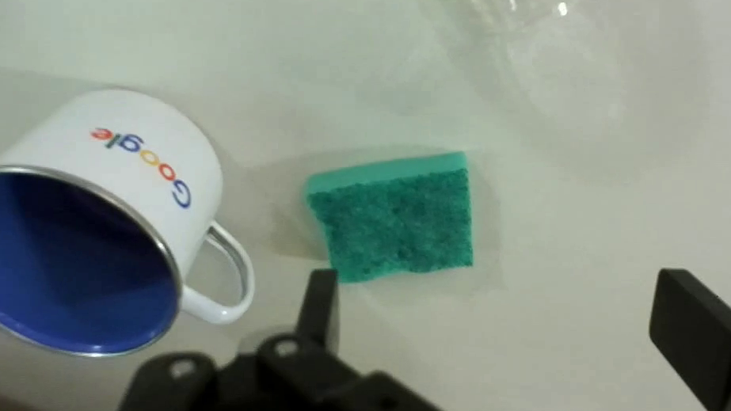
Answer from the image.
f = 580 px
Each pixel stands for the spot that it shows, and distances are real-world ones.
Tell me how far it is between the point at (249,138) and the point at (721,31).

About 22.2 cm, straight-line.

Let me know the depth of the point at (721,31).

Depth: 25.2 cm.

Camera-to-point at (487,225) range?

About 31.5 cm.

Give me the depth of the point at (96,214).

Depth: 32.2 cm.

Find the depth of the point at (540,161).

Close to 29.2 cm.

